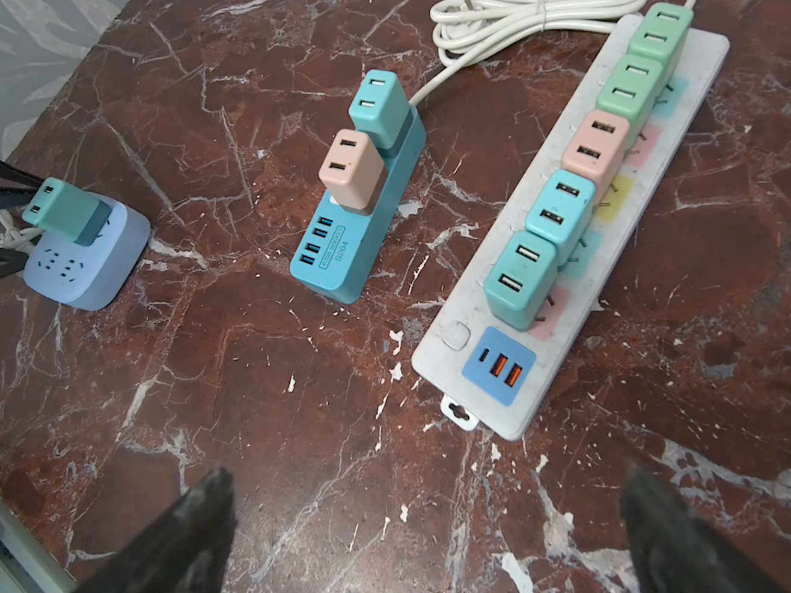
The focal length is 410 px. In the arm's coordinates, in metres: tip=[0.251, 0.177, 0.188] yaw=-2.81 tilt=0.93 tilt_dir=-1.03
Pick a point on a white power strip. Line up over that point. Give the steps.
White power strip: at (464, 319)
Spot straight below the gripper: (497, 467)
Gap right in the image ≈ -0.011 m
Gap up in the image ≈ 0.081 m
Image right, in the arm's axes = (cos(yaw), sin(yaw)) = (cos(-2.81), sin(-2.81)) = (-0.946, -0.326)
Image up, in the arm's axes = (-sin(yaw), cos(yaw)) = (0.326, -0.946)
Move = gap right × image right + gap up × image up = -0.011 × (-0.946, -0.326) + 0.081 × (0.326, -0.946) = (0.037, -0.073) m
Goal = tip + move = (0.251, 0.177) + (0.037, -0.073) = (0.288, 0.104) m
Length of the move = √(0.037² + (-0.073)²) = 0.082 m
Lined up to begin with (within 0.02 m)? 0.082 ≥ 0.02, so no
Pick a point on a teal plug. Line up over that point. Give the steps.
Teal plug: at (63, 209)
Spot straight below the gripper: (497, 467)
Gap right in the image ≈ -0.346 m
Gap up in the image ≈ 0.188 m
Image right, in the arm's axes = (cos(yaw), sin(yaw)) = (cos(-2.81), sin(-2.81)) = (-0.946, -0.326)
Image up, in the arm's axes = (-sin(yaw), cos(yaw)) = (0.326, -0.946)
Move = gap right × image right + gap up × image up = -0.346 × (-0.946, -0.326) + 0.188 × (0.326, -0.946) = (0.389, -0.065) m
Goal = tip + move = (0.251, 0.177) + (0.389, -0.065) = (0.640, 0.112) m
Length of the move = √(0.389² + (-0.065)²) = 0.394 m
Lined up to begin with (within 0.02 m)? 0.394 ≥ 0.02, so no
